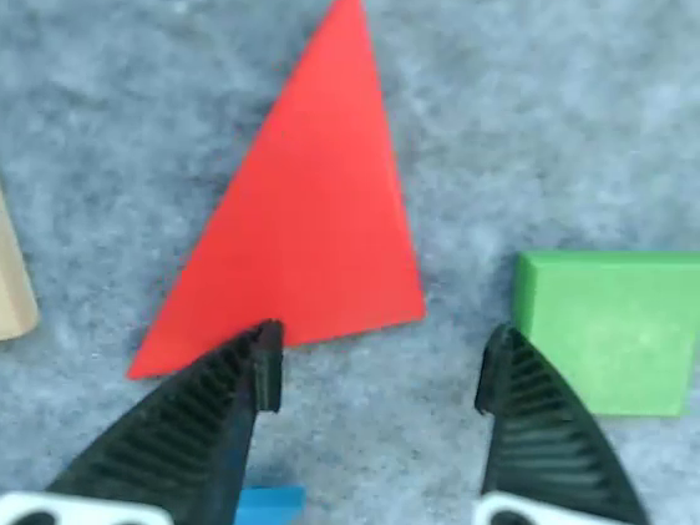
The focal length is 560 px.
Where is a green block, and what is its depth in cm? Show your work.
Location: (613, 317)
Edges: (606, 413), (607, 252)
Span in pixels = √((607 − 606)² + (413 − 252)²) = 161 px
True span ≈ 3.4 cm
Distance from the camera = focal length × true span ÷ span in pixels = 560 × 3.4 ÷ 161 = 11.8 cm
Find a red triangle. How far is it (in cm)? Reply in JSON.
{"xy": [305, 246], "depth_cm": 11.3}
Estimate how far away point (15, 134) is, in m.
0.11
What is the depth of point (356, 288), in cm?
11.6
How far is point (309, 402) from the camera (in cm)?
13.0
